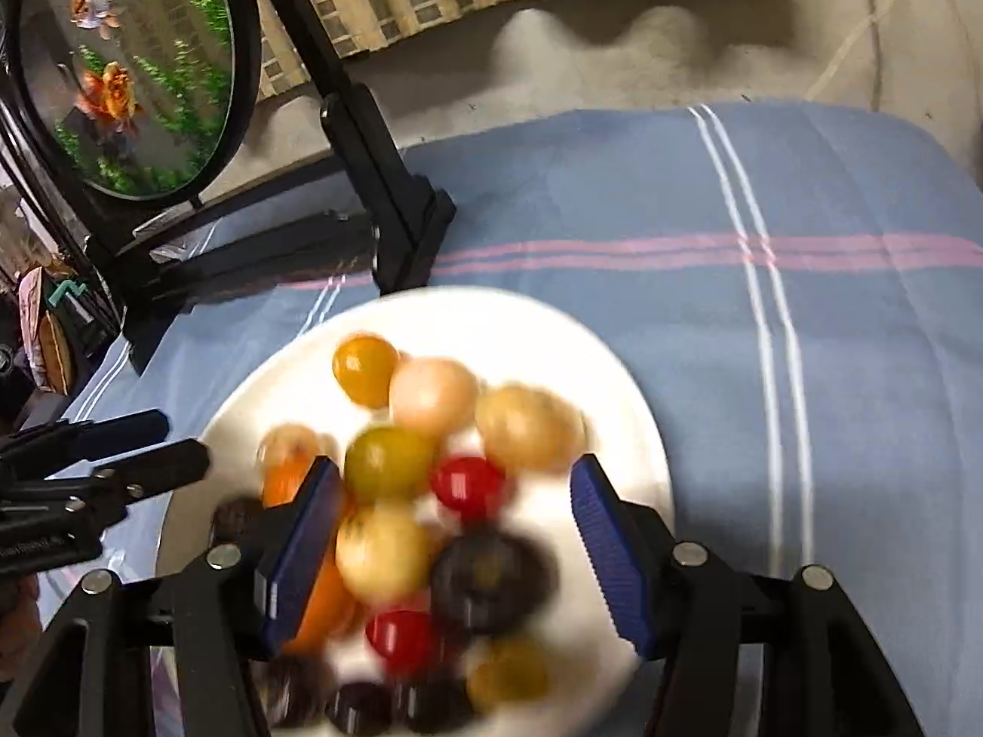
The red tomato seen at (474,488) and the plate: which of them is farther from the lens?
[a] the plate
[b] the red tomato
a

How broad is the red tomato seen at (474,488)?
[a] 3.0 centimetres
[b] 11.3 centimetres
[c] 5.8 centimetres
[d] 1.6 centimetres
a

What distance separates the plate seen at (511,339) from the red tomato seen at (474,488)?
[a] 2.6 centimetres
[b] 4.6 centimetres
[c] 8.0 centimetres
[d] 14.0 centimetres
c

